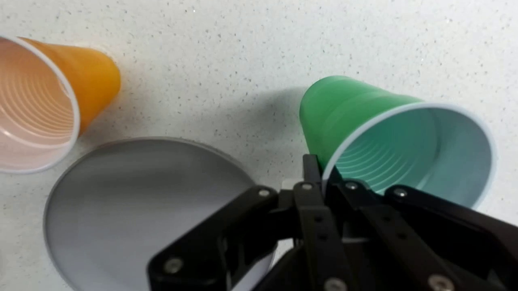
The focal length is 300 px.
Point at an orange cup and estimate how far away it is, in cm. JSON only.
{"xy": [42, 126], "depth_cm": 24.4}
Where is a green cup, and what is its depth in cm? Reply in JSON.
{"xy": [394, 140], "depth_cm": 21.2}
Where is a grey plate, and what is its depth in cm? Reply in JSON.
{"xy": [146, 186], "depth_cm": 33.4}
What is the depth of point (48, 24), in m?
0.273
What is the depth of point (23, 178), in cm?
32.6
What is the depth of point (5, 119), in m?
0.225
